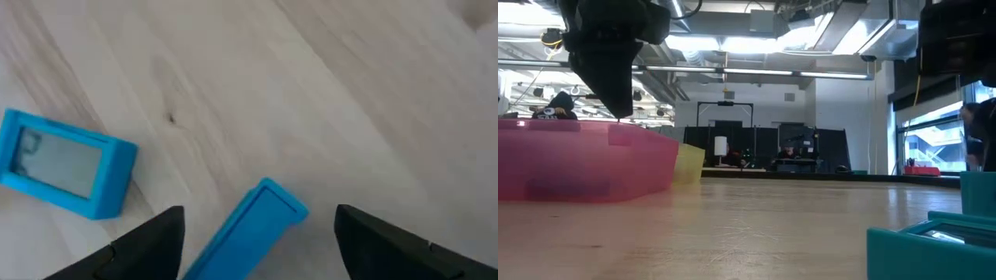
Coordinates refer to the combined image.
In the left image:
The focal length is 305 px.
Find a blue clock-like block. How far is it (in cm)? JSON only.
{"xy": [60, 168], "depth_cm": 13.5}
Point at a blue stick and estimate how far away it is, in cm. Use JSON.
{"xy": [237, 248], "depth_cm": 8.9}
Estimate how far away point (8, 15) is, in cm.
16.3
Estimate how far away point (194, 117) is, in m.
0.132
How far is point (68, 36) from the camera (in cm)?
15.2
